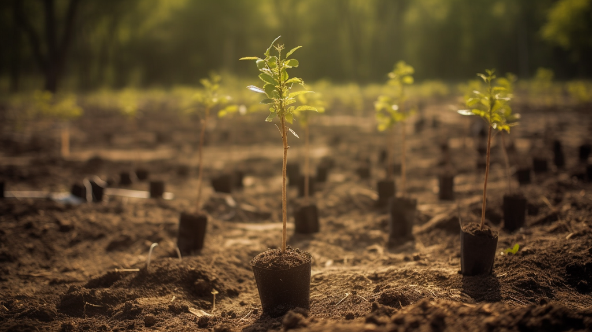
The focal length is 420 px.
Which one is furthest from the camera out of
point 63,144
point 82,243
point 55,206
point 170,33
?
point 170,33

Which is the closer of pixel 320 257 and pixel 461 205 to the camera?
pixel 320 257

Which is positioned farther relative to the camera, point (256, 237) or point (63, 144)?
point (63, 144)

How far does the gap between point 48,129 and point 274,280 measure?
13.8 meters

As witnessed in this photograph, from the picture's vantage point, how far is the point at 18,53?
3238 centimetres

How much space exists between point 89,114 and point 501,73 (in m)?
41.2

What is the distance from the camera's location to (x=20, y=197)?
6.07 metres

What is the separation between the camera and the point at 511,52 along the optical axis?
43781 mm

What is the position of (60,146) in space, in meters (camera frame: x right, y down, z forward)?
(-6.57, -0.56, 11.59)

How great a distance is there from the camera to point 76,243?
4895mm

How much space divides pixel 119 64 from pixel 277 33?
57.7ft

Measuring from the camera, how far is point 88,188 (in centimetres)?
650

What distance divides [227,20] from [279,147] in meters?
31.9

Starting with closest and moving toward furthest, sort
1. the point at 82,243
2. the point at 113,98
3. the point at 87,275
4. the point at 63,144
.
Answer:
the point at 87,275 < the point at 82,243 < the point at 63,144 < the point at 113,98

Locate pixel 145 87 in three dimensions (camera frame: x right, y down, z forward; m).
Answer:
(-16.81, -8.78, 46.56)

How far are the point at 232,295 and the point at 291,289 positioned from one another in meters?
0.91

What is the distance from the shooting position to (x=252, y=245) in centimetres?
486

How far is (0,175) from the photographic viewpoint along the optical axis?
7.54 metres

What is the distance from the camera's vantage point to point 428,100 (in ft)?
77.6

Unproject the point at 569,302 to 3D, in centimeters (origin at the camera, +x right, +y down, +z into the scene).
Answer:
(188, 94, 286)

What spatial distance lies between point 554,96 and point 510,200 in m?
14.0

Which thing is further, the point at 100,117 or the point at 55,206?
the point at 100,117

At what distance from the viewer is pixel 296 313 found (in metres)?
2.55
